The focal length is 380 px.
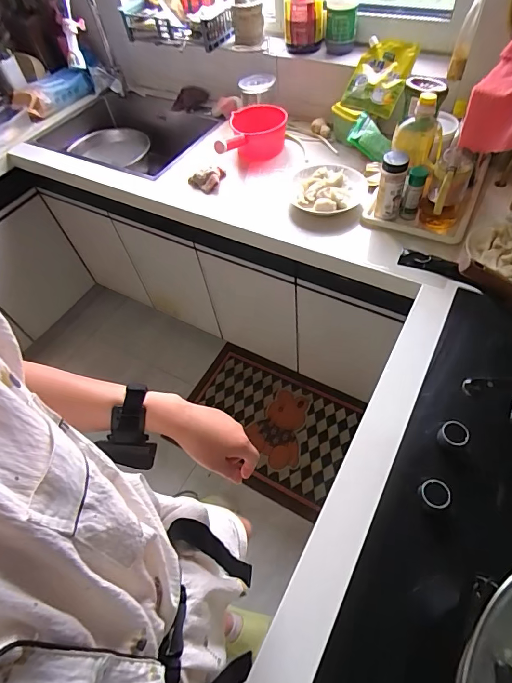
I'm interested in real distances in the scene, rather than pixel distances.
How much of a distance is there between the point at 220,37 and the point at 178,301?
95.7 centimetres

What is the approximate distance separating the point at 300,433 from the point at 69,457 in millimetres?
1327

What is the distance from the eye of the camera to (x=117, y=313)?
236.8 cm

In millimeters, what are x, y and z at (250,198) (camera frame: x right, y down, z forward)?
(-14, -407, 1092)

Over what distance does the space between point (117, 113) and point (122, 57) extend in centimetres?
20.2

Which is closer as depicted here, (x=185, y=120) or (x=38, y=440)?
(x=38, y=440)

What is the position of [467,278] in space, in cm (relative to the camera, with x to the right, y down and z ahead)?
(28.1, -8.3, 49.9)

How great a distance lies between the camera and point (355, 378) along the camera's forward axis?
4.357ft

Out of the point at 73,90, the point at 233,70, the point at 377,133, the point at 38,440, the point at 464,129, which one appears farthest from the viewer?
the point at 73,90

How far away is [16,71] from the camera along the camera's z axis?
1.461 metres

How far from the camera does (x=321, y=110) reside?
1283 mm

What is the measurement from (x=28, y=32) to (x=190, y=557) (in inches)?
77.89

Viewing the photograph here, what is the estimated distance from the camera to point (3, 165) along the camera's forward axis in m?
1.419

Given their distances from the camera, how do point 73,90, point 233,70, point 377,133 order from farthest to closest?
point 73,90, point 233,70, point 377,133

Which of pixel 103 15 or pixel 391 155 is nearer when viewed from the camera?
pixel 391 155

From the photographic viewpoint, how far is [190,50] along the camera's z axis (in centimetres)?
133.6

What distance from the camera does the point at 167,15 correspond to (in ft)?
4.417

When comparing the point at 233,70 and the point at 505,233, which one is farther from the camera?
the point at 233,70

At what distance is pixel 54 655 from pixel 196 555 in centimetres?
26.9

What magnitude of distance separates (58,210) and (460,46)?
148.2 cm

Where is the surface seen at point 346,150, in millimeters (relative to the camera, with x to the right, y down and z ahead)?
(279, -585, 1162)

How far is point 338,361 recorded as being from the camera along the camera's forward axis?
1315 millimetres

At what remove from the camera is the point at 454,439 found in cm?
57.8
